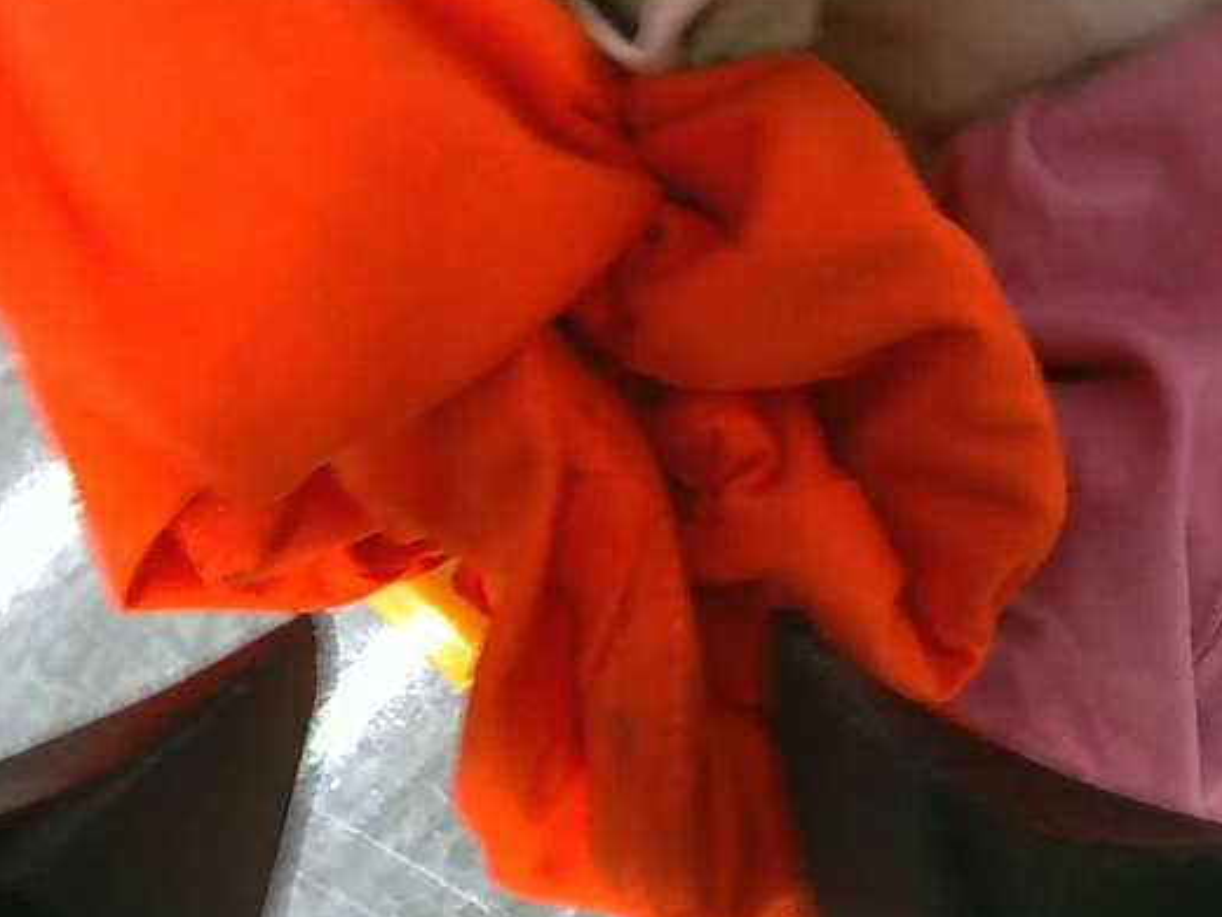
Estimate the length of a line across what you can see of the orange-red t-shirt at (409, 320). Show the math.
Actual span ≈ 11.1 cm
Edge pixels: (199, 608), (604, 56)
Apparent span = √((604 − 199)² + (608 − 56)²) = 685 px
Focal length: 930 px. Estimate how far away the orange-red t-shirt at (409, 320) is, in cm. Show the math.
Distance = focal length × actual span ÷ apparent span = 930 × 11.1 ÷ 685 = 15.1 cm
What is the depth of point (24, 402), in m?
0.23
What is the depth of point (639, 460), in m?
0.14
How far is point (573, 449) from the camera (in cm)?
13.3
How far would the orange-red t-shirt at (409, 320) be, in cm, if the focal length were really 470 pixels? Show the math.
Distance = focal length × actual span ÷ apparent span = 470 × 11.1 ÷ 685 = 7.6 cm
